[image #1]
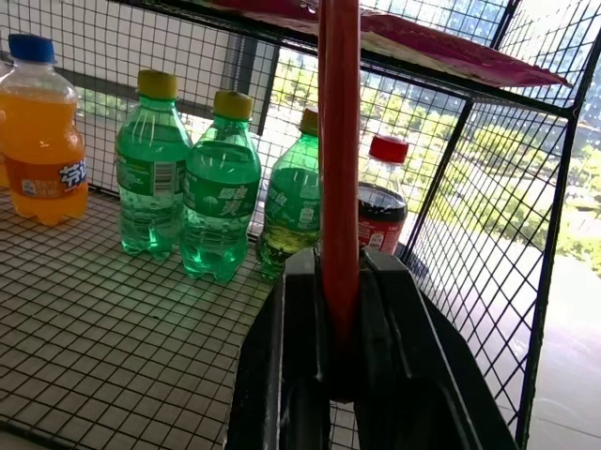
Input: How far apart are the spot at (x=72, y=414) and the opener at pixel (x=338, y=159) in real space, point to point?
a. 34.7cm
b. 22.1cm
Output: b. 22.1cm
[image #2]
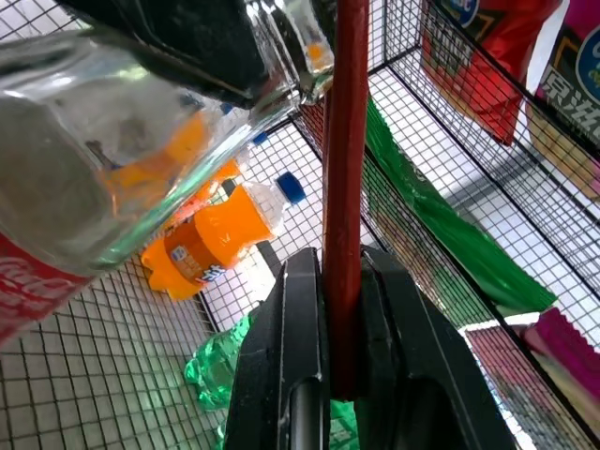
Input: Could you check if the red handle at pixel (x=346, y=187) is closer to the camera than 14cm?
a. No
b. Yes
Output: b. Yes
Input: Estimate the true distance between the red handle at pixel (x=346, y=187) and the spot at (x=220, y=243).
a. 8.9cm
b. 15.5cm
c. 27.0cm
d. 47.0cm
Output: c. 27.0cm
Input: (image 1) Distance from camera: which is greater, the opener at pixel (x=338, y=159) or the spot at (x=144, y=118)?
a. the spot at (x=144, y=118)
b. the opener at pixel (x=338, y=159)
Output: a. the spot at (x=144, y=118)
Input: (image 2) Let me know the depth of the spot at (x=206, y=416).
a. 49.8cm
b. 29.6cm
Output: b. 29.6cm
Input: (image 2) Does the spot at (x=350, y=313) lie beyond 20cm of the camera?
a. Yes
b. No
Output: b. No
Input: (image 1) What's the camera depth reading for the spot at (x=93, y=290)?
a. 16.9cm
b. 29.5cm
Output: b. 29.5cm
